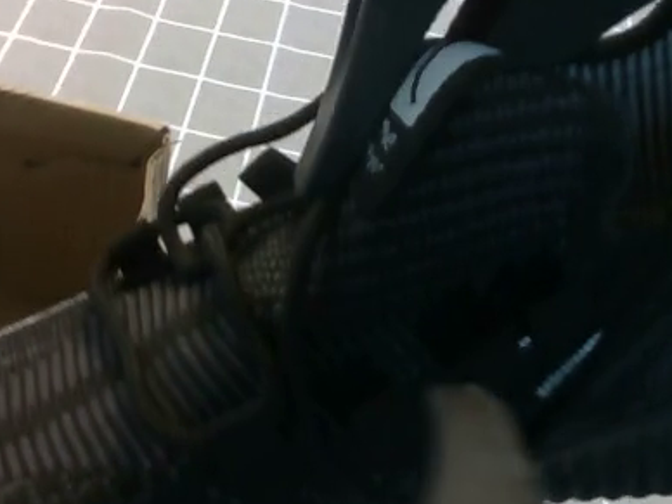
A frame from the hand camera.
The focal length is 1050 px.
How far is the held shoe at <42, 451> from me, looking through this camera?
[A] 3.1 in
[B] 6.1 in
B
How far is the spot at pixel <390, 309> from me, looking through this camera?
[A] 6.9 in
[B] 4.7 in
A
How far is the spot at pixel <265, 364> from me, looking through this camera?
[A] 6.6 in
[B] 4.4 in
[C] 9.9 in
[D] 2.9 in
A
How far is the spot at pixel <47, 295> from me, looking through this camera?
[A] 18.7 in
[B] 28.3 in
A
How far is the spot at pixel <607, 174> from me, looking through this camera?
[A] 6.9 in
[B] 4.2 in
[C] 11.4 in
A
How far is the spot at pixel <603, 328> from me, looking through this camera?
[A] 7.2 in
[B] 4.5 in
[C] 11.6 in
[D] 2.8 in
A
